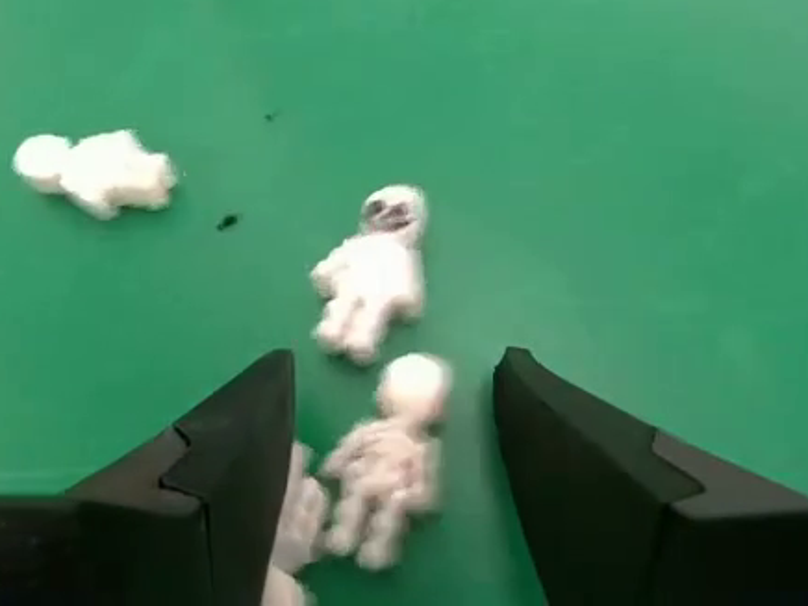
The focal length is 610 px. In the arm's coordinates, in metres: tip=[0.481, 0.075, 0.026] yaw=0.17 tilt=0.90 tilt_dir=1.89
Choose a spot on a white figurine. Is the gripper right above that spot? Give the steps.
White figurine: pixel (366, 278)
Spot straight below the gripper: (391, 377)
Error right in the image ≈ -0.004 m
Error up in the image ≈ 0.018 m
Image right, in the arm's axes = (cos(yaw), sin(yaw)) = (cos(0.17), sin(0.17)) = (0.986, 0.169)
Image up, in the arm's axes = (-sin(yaw), cos(yaw)) = (-0.169, 0.986)
Move = error right * image right + error up * image up = -0.004 * (0.986, 0.169) + 0.018 * (-0.169, 0.986) = (-0.007, 0.017) m
Target = tip + move = (0.481, 0.075) + (-0.007, 0.017) = (0.474, 0.092) m
Length of the move = sqrt((-0.007)^2 + 0.017^2) = 0.018 m
Lined up (within 0.02 m)? 0.018 < 0.02, so yes
